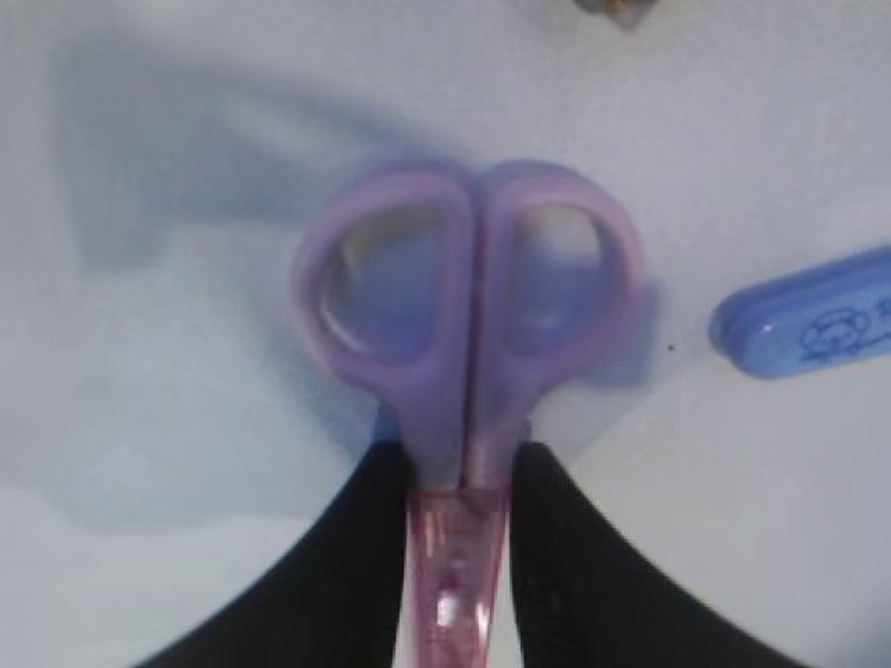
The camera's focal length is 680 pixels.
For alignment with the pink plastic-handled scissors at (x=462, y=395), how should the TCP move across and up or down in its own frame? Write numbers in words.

zero centimetres right; two centimetres up

